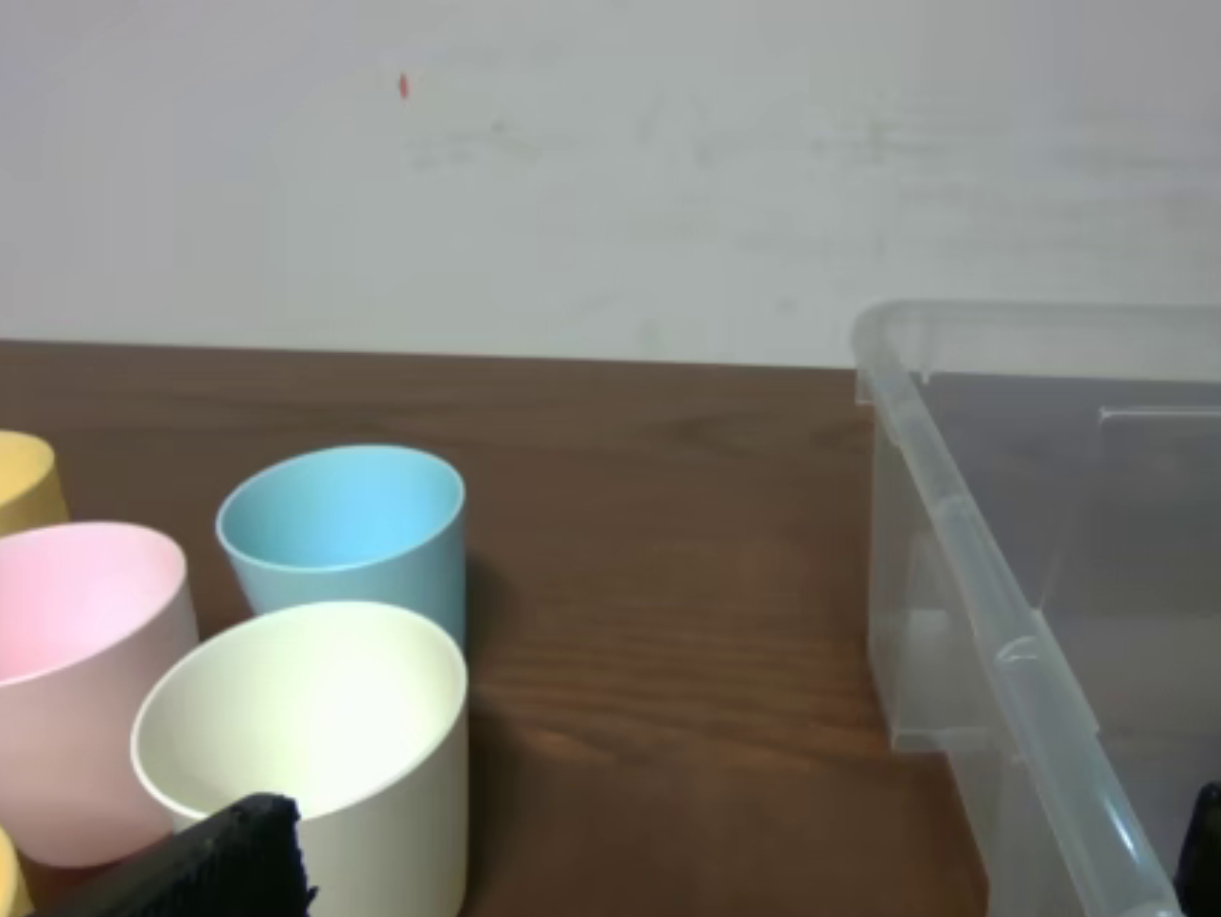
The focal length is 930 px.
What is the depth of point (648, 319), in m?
0.601
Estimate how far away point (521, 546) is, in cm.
43.0
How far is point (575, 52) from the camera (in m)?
0.519
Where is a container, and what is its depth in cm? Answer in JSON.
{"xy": [1157, 467], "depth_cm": 35.5}
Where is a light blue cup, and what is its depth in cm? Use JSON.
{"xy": [342, 523], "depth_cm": 33.8}
